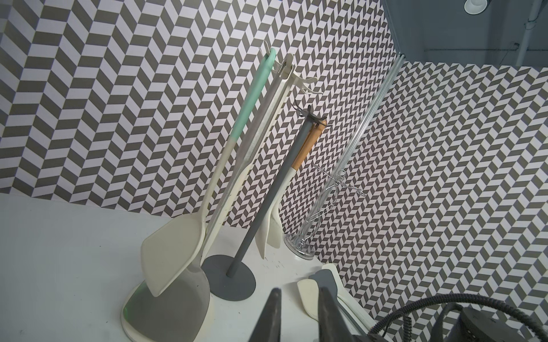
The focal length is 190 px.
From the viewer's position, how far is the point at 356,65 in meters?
0.765

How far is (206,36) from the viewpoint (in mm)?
436

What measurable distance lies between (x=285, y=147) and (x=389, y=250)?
540 millimetres

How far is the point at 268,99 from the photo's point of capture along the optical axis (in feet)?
0.777

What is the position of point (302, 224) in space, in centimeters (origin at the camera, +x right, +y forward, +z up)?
(5.9, 97.9, -19.4)

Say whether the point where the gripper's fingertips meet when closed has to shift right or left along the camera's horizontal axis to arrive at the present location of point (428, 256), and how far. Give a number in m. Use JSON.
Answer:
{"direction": "right", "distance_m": 0.472}

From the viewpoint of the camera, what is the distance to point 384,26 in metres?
0.769

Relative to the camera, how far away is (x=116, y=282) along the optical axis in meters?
0.321

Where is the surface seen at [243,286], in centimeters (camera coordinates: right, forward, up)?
(-11.3, 46.0, -23.2)

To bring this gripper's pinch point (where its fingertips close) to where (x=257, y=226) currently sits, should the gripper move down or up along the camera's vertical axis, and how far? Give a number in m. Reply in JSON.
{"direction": "down", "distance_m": 0.042}

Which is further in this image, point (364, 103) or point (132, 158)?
point (364, 103)

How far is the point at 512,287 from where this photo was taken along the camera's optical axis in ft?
1.732

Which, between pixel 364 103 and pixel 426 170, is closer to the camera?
pixel 426 170

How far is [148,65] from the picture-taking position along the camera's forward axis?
15.65 inches

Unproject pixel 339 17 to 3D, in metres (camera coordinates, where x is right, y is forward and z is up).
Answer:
(0.159, 0.629, 0.511)

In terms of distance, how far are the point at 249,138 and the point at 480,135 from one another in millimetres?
809

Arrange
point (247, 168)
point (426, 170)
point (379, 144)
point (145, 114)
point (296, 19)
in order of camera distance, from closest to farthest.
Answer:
1. point (247, 168)
2. point (145, 114)
3. point (296, 19)
4. point (426, 170)
5. point (379, 144)

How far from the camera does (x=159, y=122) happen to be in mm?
449

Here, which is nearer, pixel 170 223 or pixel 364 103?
pixel 170 223

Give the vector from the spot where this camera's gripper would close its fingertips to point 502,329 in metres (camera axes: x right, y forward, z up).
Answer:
(0.207, 0.091, -0.083)

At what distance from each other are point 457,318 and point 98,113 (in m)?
0.648

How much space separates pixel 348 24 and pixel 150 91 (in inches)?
25.43

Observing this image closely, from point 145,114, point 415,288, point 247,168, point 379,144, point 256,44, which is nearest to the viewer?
point 247,168

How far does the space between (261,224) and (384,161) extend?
0.646m

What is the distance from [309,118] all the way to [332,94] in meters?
0.416

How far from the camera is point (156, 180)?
49.5cm

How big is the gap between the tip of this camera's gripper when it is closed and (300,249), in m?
0.713
